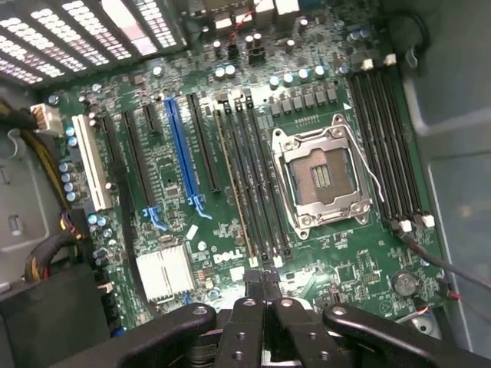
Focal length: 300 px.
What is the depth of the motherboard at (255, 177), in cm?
27.3
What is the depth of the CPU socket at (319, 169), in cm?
27.4
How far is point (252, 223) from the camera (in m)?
0.275
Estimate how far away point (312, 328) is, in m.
0.088
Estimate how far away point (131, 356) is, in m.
0.077
